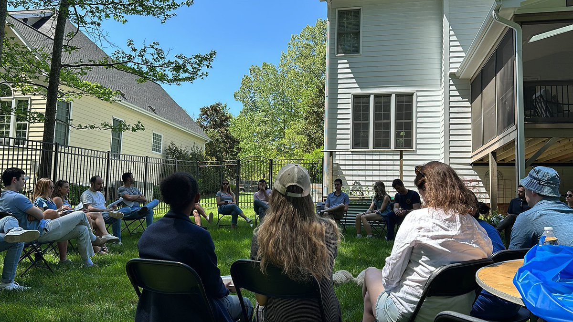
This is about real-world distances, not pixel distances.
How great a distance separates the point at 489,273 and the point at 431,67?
447 inches

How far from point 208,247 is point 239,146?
104 feet

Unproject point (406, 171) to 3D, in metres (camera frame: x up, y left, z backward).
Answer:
(-0.35, -3.78, -12.22)

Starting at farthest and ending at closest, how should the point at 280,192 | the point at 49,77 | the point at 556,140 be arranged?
the point at 49,77 → the point at 556,140 → the point at 280,192

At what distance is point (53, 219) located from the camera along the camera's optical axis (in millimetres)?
5527

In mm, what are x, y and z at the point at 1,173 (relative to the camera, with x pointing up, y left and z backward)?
(-354, 8124, -11008)

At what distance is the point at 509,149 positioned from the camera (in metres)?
9.70

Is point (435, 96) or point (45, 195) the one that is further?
point (435, 96)

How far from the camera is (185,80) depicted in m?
11.3

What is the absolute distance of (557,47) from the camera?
1204 centimetres

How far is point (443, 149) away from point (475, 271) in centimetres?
1036

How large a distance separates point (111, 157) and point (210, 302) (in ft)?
36.3

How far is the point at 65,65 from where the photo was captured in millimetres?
10109

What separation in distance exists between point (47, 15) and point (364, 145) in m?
16.2

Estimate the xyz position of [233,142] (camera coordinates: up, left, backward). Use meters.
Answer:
(1.40, 4.07, -29.84)

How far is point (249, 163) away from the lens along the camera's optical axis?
1603cm

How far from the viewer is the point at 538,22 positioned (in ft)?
25.1

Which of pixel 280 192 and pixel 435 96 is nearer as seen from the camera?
pixel 280 192

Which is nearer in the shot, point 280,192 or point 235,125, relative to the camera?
point 280,192

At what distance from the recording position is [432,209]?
2365 millimetres

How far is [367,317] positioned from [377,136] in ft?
33.7

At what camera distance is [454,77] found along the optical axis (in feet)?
38.9

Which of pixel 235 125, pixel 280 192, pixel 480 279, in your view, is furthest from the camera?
pixel 235 125
